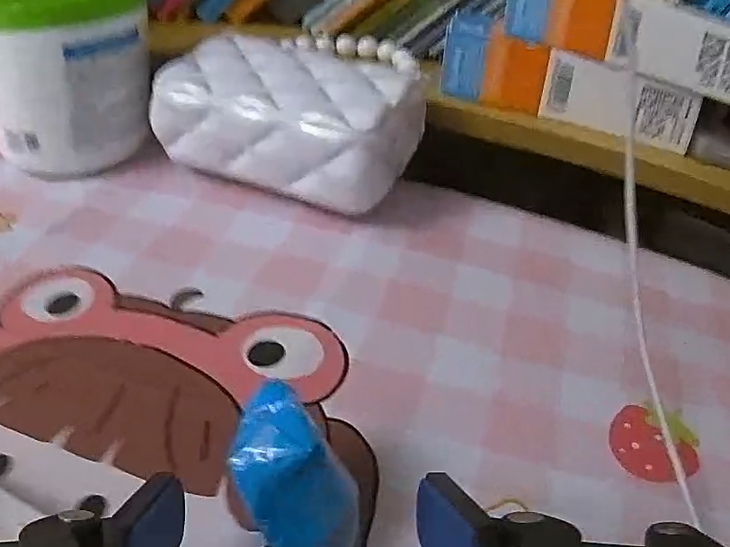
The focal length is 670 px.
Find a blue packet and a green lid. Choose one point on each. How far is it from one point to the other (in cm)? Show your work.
Blue packet: pixel (301, 498), depth: about 16.2 cm
Green lid: pixel (41, 0), depth: about 29.3 cm
Offset across the image: about 24.4 cm
Depth offset = 29.3 - 16.2 = 13.1 cm
Straight-line distance = sqrt(offset across the image^2 + depth offset^2) = sqrt(24.4^2 + 13.1^2) = 27.7 cm
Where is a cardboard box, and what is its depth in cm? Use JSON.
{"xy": [686, 48], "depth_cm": 28.4}
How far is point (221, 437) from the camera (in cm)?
21.6
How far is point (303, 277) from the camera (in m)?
0.28
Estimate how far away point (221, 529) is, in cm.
18.9
